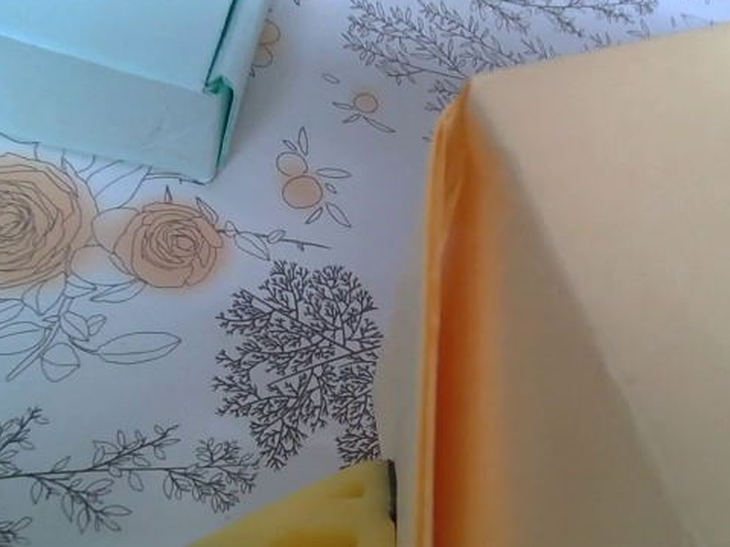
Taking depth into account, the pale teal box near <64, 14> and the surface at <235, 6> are 4 cm apart.
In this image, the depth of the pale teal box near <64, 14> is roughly 14 cm.
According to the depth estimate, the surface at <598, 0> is 26 cm from the camera.
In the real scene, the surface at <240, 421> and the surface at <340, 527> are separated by 10 cm, point to point.
